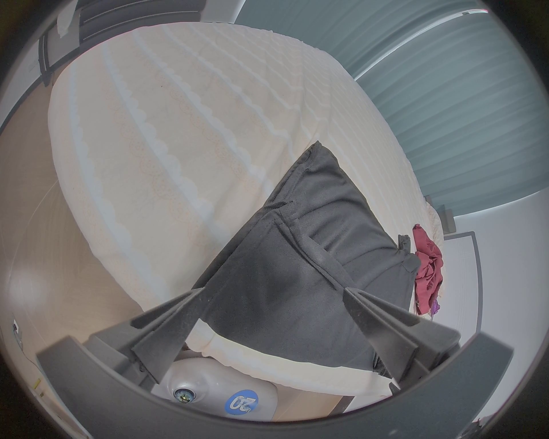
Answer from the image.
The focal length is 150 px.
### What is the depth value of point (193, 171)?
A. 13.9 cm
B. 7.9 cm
A.

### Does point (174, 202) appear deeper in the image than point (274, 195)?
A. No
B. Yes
A.

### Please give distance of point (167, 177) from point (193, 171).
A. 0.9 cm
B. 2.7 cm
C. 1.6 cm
B.

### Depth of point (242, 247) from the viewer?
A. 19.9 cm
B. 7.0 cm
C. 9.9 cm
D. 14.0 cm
D.

